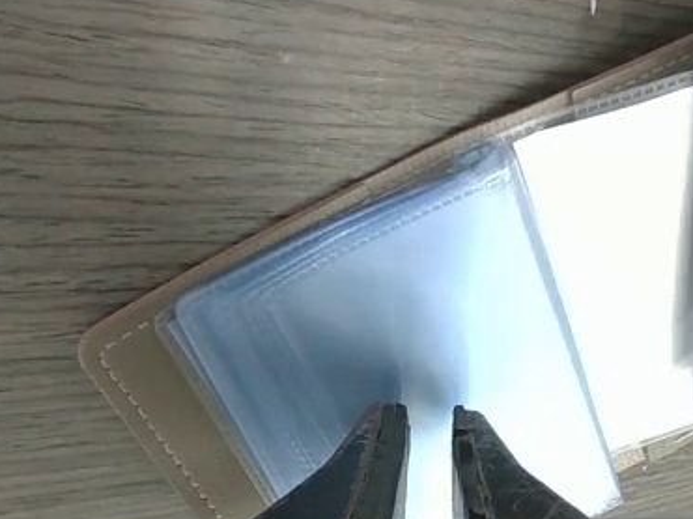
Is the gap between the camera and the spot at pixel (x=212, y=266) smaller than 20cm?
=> yes
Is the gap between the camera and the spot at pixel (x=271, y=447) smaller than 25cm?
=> yes
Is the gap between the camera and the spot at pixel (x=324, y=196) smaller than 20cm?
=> yes
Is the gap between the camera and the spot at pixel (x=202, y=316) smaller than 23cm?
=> yes
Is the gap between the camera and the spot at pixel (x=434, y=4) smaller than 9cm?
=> no
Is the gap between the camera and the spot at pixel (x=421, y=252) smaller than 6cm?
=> no
